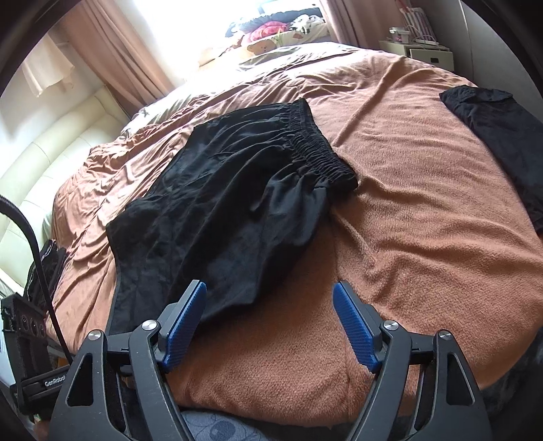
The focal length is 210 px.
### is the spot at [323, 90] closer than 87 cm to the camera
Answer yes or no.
yes

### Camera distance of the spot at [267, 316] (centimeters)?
17.0 cm

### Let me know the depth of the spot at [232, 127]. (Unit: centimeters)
42.1 cm

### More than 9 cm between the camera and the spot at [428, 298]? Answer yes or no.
yes

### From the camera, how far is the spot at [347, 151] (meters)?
0.253 m

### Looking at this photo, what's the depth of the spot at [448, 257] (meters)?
0.128 m

